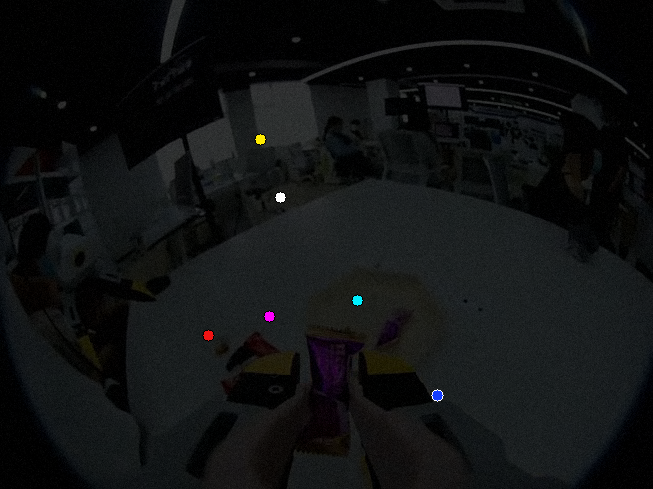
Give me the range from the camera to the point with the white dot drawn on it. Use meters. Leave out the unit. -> 3.825
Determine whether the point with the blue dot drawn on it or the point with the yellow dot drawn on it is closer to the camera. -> point with the blue dot drawn on it
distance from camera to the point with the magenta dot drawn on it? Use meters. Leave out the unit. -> 0.370
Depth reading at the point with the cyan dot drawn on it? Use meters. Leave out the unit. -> 0.365
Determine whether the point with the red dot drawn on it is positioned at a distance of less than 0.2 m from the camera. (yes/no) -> No
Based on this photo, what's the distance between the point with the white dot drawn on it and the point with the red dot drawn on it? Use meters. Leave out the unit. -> 3.742
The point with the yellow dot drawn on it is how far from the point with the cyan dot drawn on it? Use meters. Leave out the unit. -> 5.122
